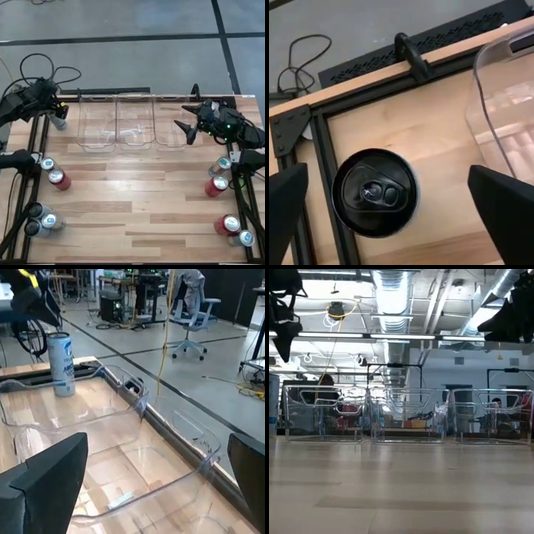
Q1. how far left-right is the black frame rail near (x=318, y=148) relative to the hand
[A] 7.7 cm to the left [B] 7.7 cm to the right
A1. [A] 7.7 cm to the left

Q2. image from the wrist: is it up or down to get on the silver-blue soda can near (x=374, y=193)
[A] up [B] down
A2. [B] down

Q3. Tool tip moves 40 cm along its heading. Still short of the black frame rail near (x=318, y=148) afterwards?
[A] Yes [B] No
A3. [B] No

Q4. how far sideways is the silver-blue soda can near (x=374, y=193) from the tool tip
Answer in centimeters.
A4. 0.6 cm to the left

